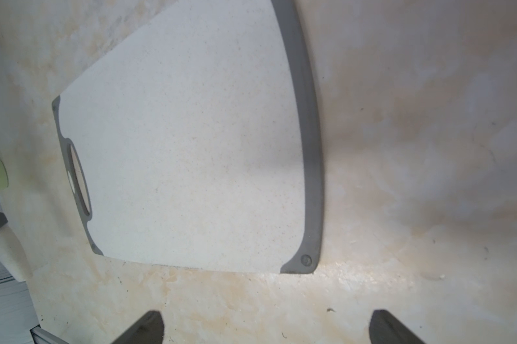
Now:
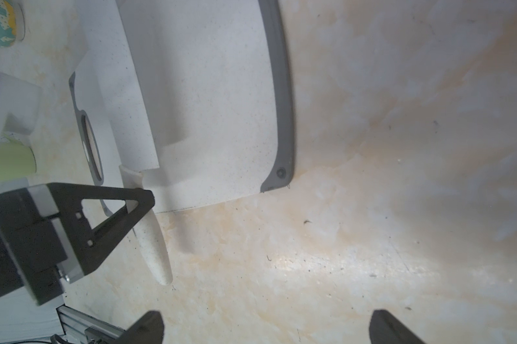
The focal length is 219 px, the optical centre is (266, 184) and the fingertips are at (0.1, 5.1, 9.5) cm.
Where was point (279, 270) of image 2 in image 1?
out of view
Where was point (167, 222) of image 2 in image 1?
[166, 274]
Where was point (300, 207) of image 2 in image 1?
[323, 294]
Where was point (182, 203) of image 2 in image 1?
[186, 262]
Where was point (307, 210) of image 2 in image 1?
[332, 300]
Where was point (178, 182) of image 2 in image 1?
[183, 240]
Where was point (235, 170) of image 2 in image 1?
[252, 244]
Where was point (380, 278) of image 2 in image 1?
out of view
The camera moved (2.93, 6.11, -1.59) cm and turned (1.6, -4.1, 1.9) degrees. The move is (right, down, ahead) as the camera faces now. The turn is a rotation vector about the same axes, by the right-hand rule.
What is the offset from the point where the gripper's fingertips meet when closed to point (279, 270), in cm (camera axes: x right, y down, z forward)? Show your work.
Same point in image 1: out of view, so can't triangulate
Estimated depth ≈ 19.1 cm
Right of the camera ≈ 1.2 cm
Down from the camera ≈ 7.0 cm
From the fingertips = (right, down, depth) - fingertips = (1.2, 7.0, 19.1) - (0.1, 5.1, 9.5) = (1.1, 1.9, 9.6) cm
Between the fingers? no
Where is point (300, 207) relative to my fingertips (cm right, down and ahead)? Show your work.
Same point in image 1: (323, 294)
Lens distortion: small
Corrected for the turn = (323, 294) rotated by (-1.6, 4.1, -1.9) degrees = (345, 302)
Parallax in y = 302 - 207 = 95 px
Pixels from centre = 302 - 184 = 118 px
Depth = (focal length × move down - pixels from centre × move ahead) / parallax = (219 × 6.11 - 118 × (-1.59)) / 95 = (1338.09 - (-187.62)) / 95 = 1525.71 / 95 = 16.1 cm
Right of the camera = (x - centre x) × depth / focal length = (300 - 266) × 16.1 / 219 = 2.5 cm
Down from the camera = (y - centre y) × depth / focal length = (207 - 184) × 16.1 / 219 = 1.7 cm
From the fingertips = (right, down, depth) - fingertips = (2.5, 1.7, 16.1) - (0.1, 5.1, 9.5) = (2.4, -3.4, 6.6) cm
Between the fingers? no
